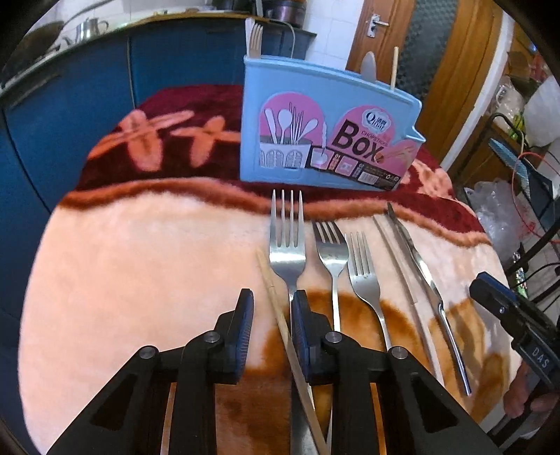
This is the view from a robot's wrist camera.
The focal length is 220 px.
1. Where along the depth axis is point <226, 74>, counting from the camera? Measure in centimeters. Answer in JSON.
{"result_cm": 68.8}
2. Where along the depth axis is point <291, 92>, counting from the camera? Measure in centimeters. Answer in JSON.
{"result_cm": 12.9}
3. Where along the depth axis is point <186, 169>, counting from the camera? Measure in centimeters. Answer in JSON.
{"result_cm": 19.4}
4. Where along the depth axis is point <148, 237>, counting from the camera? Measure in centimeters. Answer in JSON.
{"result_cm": 14.1}
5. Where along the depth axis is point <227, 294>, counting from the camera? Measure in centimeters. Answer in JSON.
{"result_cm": 12.9}
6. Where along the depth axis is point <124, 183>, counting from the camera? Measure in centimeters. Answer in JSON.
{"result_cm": 16.8}
